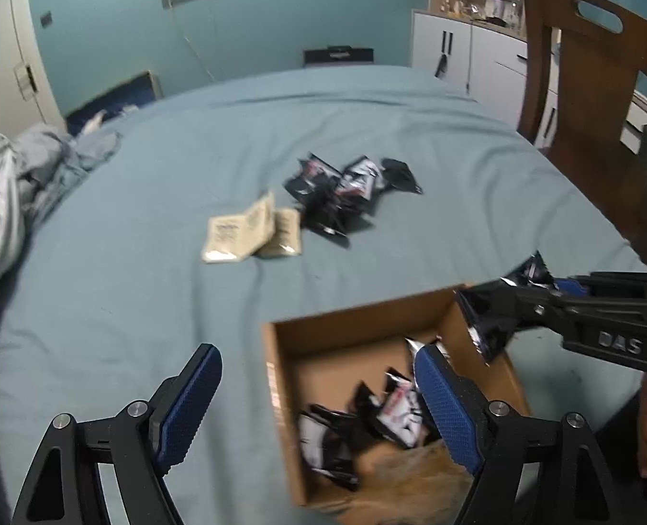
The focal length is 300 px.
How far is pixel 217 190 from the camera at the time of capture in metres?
0.416

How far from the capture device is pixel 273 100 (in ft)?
2.127

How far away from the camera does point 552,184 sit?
43.6cm

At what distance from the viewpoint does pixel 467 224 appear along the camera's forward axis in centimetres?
36.7

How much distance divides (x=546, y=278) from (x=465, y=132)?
0.511 meters

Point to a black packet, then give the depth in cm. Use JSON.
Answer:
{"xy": [490, 320], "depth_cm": 16.7}

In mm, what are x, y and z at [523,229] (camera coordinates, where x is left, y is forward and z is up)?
(-293, 360, 49)

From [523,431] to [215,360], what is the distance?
0.350 ft

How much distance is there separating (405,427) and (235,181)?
1.294ft

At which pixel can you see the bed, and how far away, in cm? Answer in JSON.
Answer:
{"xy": [131, 239], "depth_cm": 36.1}

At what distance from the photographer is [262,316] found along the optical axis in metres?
0.286

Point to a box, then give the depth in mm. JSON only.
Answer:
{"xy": [284, 400], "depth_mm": 168}

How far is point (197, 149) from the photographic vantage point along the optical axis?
50.7cm

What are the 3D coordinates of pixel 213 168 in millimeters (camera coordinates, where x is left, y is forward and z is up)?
(186, 459, 161)

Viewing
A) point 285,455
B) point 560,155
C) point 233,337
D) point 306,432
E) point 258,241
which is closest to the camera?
point 285,455

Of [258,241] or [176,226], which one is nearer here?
[258,241]

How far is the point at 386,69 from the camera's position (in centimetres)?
84.6

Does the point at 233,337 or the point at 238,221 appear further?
the point at 238,221

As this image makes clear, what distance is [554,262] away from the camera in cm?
32.1

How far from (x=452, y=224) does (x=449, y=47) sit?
1.471 m
